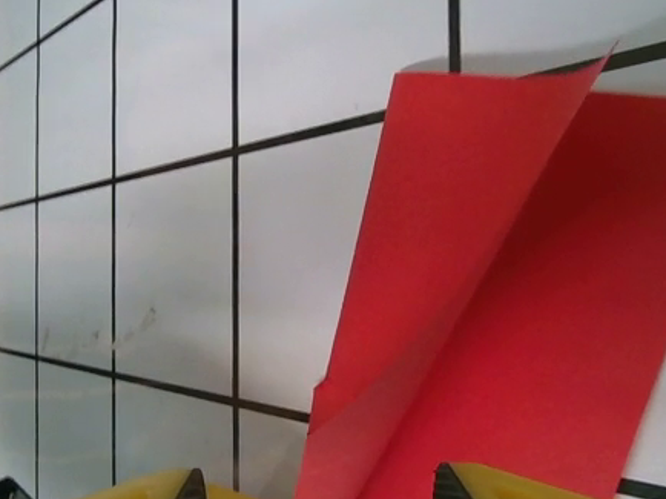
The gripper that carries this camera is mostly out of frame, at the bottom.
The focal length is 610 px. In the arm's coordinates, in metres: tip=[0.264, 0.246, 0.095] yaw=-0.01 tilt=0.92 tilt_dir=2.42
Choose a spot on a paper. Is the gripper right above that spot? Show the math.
Paper: pixel (536, 312)
Going straight down, the gripper lands at: (555, 425)
Offset right in the picture ~ -0.002 m
Offset up in the picture ~ 0.029 m
Picture right, in the arm's axes = (cos(yaw), sin(yaw)) = (cos(-0.01), sin(-0.01)) = (1.000, -0.010)
Picture up, in the arm's axes = (-sin(yaw), cos(yaw)) = (0.010, 1.000)
Move = offset right * picture right + offset up * picture up = -0.002 * (1.000, -0.010) + 0.029 * (0.010, 1.000) = (-0.002, 0.029) m
New position = tip + move = (0.264, 0.246) + (-0.002, 0.029) = (0.262, 0.275) m
Distance to move = sqrt((-0.002)**2 + 0.029**2) = 0.029 m
Lined up (within 0.02 m)? 0.029 >= 0.02, so no
